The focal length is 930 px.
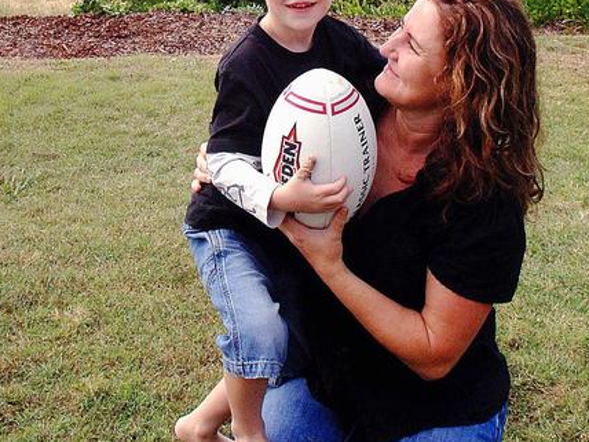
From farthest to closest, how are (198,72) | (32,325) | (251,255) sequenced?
(198,72) > (32,325) > (251,255)

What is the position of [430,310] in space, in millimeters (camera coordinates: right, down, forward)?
(361, 238, 2507)

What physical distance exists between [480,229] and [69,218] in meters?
3.28

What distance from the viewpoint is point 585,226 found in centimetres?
516

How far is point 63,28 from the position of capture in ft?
32.8

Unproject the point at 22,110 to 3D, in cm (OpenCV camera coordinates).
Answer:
(-209, -84, 701)

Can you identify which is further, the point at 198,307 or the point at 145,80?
the point at 145,80

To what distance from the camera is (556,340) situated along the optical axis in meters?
4.05

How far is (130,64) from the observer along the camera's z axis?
8.45m

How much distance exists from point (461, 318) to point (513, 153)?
0.46 m

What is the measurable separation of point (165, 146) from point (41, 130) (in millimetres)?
978

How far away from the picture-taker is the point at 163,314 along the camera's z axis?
13.9ft

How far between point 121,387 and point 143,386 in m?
0.09

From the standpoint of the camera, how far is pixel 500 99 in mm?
2401

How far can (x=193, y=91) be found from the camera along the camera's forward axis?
7.54m

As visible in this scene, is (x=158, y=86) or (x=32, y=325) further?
(x=158, y=86)

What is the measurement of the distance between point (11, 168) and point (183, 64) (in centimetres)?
287

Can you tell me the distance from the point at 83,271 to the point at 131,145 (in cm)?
196

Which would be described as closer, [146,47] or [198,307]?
[198,307]

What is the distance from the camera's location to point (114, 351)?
12.9ft

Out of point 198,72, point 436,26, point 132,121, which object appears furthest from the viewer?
point 198,72

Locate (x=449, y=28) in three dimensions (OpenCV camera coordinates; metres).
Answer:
(0.40, -0.50, 2.39)

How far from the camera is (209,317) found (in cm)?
424
